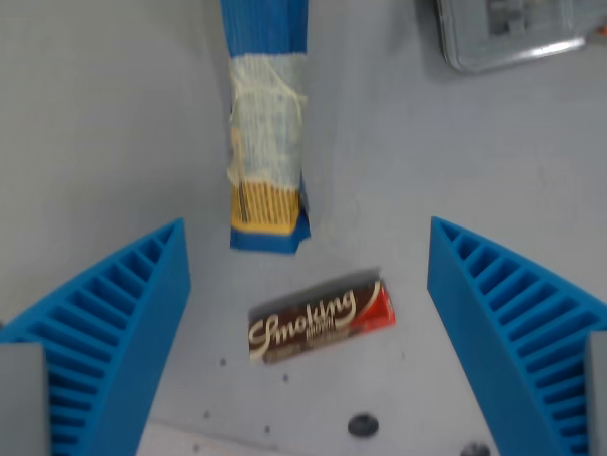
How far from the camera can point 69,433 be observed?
0.300ft

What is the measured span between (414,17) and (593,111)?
9.6cm

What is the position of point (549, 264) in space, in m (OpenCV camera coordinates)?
(0.127, 0.019, 0.315)

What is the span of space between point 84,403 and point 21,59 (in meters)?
0.224

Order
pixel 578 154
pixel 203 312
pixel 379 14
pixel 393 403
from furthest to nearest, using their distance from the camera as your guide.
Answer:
pixel 393 403 > pixel 203 312 > pixel 578 154 > pixel 379 14

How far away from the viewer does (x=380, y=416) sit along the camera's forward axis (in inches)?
13.81

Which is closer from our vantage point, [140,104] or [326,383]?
[140,104]

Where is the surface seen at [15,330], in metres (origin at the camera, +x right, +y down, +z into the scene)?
(-0.047, 0.017, 0.100)

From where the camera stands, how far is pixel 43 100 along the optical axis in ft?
0.923

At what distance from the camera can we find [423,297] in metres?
0.322

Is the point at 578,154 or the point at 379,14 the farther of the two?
the point at 578,154

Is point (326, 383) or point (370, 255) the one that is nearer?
point (370, 255)

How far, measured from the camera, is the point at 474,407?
0.349m

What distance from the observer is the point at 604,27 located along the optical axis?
0.257 metres

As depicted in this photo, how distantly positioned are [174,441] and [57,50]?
0.222 meters

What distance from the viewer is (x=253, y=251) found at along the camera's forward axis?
0.947 ft

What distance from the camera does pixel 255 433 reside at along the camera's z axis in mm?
354

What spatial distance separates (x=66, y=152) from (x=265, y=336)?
0.435 feet

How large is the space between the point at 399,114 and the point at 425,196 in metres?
0.044

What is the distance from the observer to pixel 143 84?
279 millimetres

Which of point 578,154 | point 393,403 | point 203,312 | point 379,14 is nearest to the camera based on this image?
point 379,14

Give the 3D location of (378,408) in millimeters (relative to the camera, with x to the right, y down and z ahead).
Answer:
(43, 104, 349)

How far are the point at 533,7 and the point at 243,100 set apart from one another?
0.126 m
